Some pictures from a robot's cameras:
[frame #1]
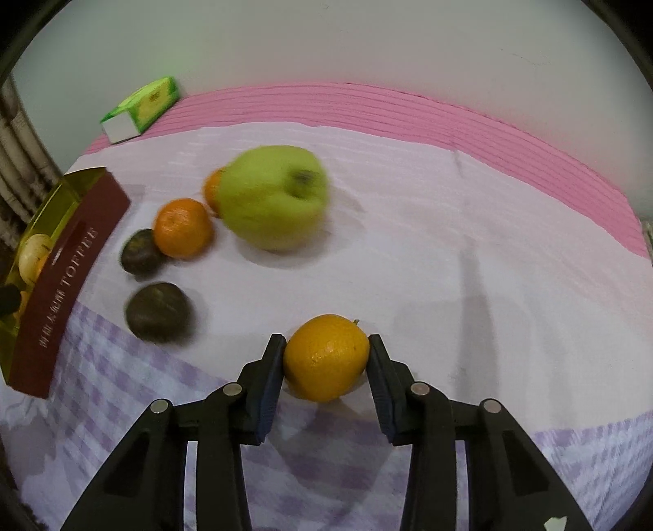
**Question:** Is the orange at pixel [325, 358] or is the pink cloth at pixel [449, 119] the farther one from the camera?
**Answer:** pink cloth

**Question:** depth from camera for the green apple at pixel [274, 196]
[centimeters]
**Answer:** 10.7

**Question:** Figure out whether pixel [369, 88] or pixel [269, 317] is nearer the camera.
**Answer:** pixel [269, 317]

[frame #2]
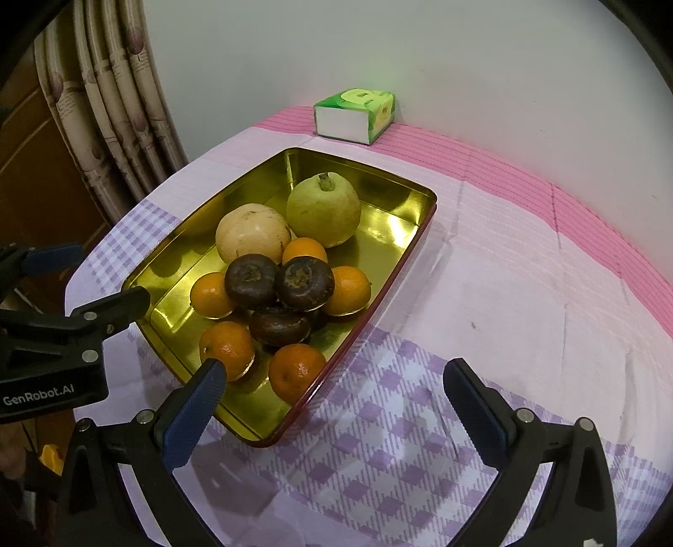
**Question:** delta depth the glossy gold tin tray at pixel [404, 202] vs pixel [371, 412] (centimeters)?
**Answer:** 7.8

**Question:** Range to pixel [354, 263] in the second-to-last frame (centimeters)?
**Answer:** 14.9

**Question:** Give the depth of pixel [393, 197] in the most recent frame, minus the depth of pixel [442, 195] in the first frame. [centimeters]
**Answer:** 6.2

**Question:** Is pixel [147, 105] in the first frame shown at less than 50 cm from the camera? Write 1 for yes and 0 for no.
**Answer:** 1

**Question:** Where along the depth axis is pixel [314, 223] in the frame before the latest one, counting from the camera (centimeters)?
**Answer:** 12.6

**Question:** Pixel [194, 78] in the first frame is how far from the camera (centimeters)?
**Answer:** 29.6

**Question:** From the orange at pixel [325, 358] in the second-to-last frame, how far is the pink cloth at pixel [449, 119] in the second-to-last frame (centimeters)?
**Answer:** 31.7

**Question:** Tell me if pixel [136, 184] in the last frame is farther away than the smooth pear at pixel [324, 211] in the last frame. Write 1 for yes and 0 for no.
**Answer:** 1

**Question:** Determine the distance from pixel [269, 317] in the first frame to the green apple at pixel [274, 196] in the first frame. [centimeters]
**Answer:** 6.5

